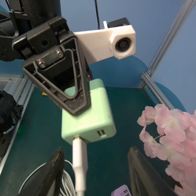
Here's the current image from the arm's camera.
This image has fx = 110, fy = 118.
Operator: Does the direction the gripper faces take it within 2 cm of the mint-green cube charger at (86, 122)?
Robot: nope
Operator: fingertips to the white USB plug at (79, 152) under 1 cm?
Robot: nope
Operator: Give me the range from the camera to the mint-green cube charger at (86, 122).
Robot: 8.4 cm
